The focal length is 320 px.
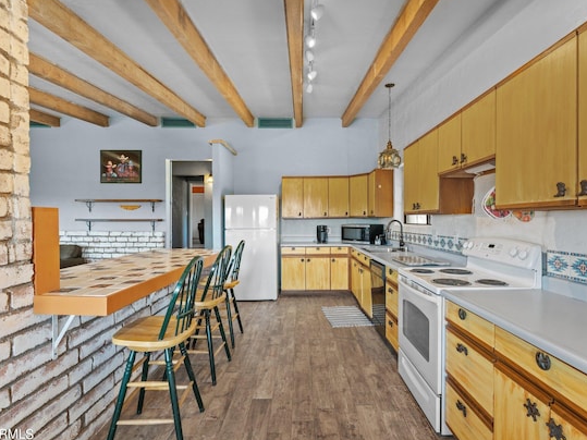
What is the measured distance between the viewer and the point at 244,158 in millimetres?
5809

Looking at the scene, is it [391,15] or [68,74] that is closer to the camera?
[391,15]

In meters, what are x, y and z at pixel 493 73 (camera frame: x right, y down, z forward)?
(1.61, -1.17, 2.51)

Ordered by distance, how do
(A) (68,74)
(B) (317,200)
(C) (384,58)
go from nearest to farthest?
1. (C) (384,58)
2. (A) (68,74)
3. (B) (317,200)

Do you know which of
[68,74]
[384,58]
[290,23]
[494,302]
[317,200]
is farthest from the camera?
[317,200]

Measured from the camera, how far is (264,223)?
4896mm

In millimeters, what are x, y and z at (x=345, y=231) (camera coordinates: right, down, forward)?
(908, 201, 5463)

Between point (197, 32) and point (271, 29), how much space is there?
69cm

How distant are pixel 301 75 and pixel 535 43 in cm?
221

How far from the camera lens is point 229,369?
2.71 m

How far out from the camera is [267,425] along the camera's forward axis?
6.50 ft

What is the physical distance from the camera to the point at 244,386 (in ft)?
8.02

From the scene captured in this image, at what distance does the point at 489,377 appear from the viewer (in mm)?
1399

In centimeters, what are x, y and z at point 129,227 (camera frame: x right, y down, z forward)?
(-295, 13, 582)

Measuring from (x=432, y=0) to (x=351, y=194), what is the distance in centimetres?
337

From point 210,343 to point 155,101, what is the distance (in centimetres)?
407

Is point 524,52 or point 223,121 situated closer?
point 524,52

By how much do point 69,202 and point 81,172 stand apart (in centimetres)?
57

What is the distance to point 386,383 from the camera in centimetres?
243

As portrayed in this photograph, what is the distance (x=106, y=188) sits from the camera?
5.88 metres

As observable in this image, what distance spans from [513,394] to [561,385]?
0.91 feet

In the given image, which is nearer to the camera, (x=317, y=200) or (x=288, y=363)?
(x=288, y=363)

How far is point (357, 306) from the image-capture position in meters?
4.51
